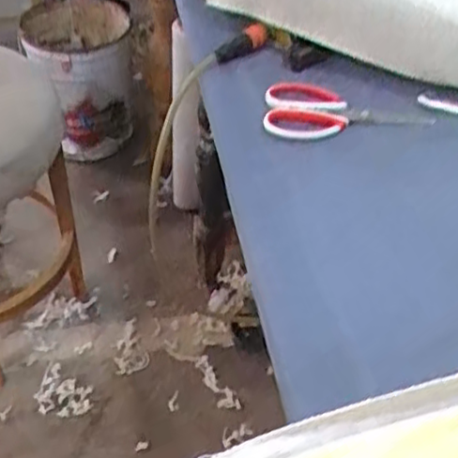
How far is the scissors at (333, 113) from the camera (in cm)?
80.6
